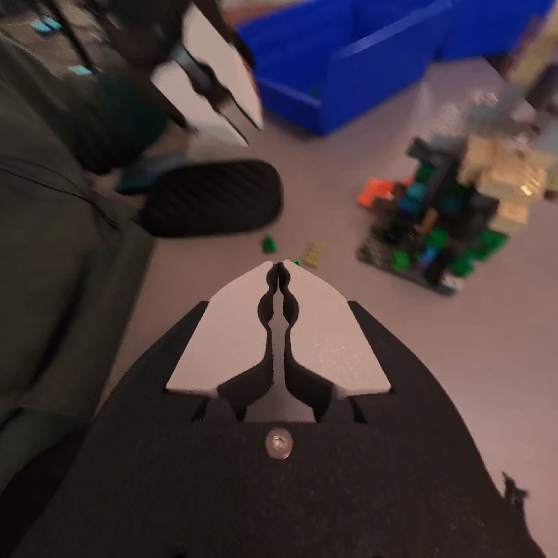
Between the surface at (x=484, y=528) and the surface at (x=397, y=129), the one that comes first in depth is the surface at (x=484, y=528).
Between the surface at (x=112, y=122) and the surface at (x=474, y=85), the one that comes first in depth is the surface at (x=112, y=122).
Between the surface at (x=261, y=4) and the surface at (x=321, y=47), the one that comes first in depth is the surface at (x=321, y=47).
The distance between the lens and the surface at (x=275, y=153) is 366 mm.
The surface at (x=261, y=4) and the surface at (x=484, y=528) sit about 876 mm from each other.
